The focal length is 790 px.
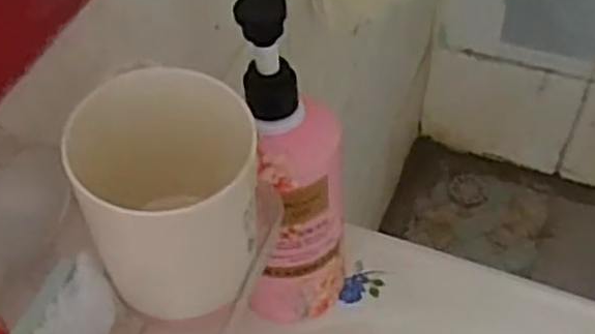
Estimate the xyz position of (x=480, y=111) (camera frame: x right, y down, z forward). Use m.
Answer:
(0.368, -0.110, 1.572)

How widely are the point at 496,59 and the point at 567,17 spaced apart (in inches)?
6.14

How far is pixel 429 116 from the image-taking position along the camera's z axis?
164.8 centimetres

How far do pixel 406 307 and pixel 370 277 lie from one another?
0.048m

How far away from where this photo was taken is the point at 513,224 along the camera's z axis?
61.10 inches

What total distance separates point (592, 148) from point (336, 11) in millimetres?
1012

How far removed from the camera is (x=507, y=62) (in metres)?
1.488

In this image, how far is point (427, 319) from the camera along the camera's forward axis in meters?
0.550

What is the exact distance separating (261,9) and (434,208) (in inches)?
47.70

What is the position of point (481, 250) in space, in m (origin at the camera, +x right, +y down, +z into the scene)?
(0.368, 0.167, 1.541)

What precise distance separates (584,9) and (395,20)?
0.474 meters

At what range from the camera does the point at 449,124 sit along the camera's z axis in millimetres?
1623

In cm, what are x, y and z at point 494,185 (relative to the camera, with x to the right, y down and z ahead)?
(40.4, 3.9, 159.4)

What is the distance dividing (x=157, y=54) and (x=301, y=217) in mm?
130

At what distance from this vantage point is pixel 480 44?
1.473m

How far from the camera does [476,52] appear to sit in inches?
58.47

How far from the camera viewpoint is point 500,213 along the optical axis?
5.127 ft

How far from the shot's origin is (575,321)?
1.748ft
